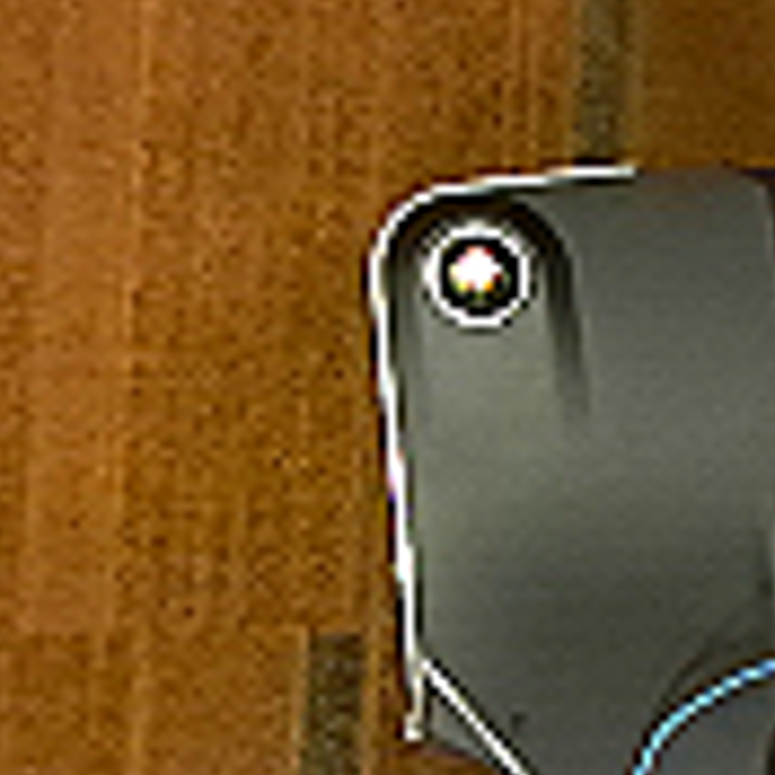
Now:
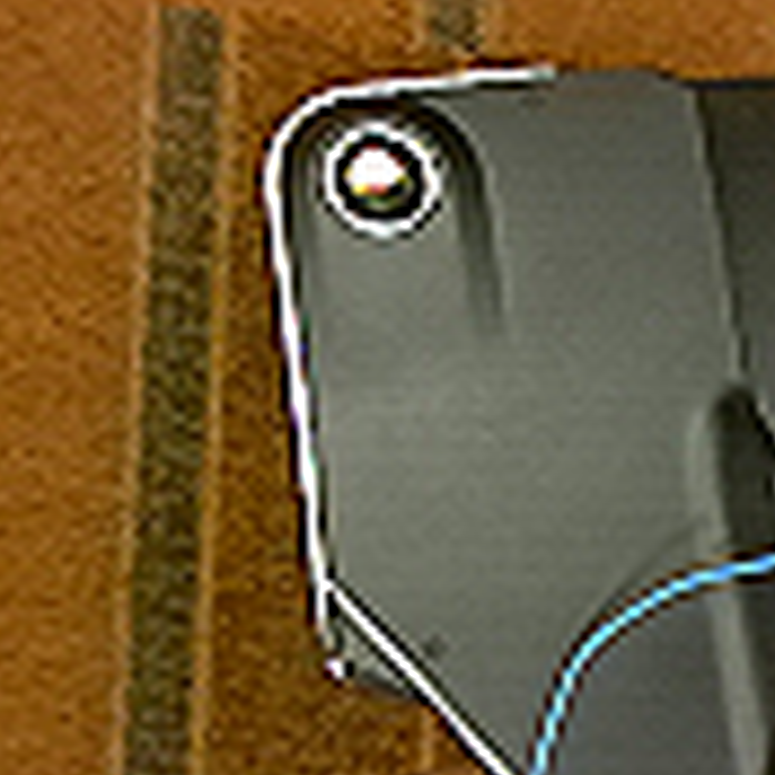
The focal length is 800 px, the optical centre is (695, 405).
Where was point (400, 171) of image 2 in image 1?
[498, 267]
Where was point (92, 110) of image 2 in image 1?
[172, 173]
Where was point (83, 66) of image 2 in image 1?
[166, 131]
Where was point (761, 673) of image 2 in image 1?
out of view
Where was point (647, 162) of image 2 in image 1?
[724, 255]
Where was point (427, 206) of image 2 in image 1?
[522, 297]
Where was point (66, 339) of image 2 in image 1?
[140, 392]
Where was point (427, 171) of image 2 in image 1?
[521, 266]
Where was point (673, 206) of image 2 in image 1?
[748, 297]
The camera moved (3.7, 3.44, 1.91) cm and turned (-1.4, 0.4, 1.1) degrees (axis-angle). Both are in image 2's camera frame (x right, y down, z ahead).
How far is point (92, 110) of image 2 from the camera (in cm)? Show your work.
Same point in image 1: (172, 173)
Lens distortion: small
Without the rotation = (172, 173) rotated by (1.4, -0.4, -1.1) degrees = (156, 161)
Disparity in x = 156 - 92 = 64 px
Pixels from centre = 156 - 695 = -539 px
Depth = (focal length · move right - pixels from centre · move ahead) / disparity = (800 · 3.7 - (-539) · 1.91) / 64 = (2960 - (-1029.49)) / 64 = 3989.49 / 64 = 62.3 cm
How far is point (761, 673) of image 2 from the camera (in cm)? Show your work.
Same point in image 1: out of view, so can't triangulate
Depth ≈ 37.7 cm
